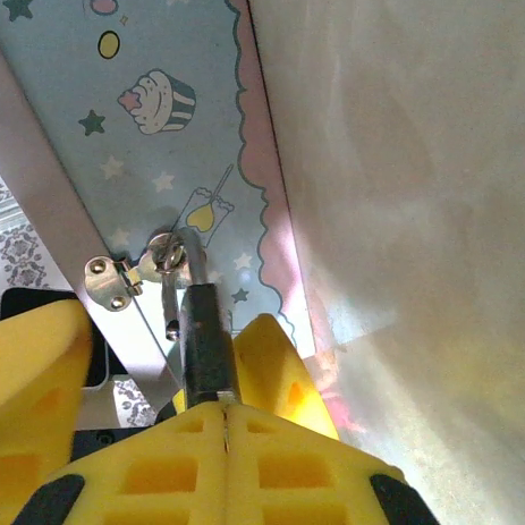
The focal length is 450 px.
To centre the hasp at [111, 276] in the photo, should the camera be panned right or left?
left

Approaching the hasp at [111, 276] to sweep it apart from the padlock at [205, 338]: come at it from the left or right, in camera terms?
right

